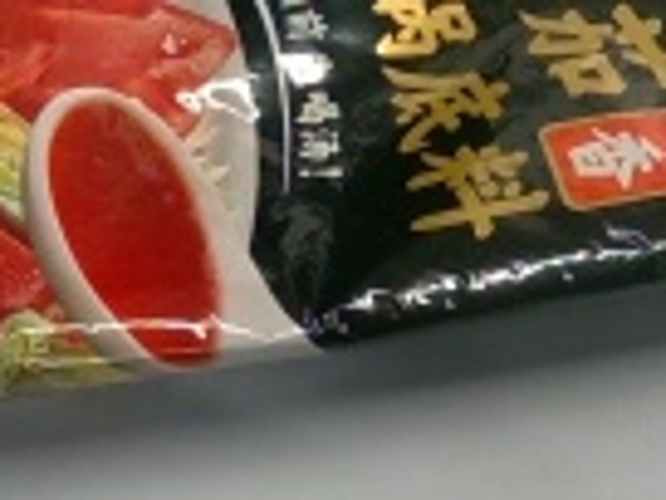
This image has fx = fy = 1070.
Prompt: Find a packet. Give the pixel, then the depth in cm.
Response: <301, 22>, 17 centimetres

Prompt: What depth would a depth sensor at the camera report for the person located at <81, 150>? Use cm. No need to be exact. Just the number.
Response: Not visible.

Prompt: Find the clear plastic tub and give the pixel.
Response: Clear plastic tub not visible.

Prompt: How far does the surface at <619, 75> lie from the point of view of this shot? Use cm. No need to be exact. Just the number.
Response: 16

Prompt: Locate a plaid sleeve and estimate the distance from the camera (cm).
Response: Not found.

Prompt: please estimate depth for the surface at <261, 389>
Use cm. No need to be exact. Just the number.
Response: 16

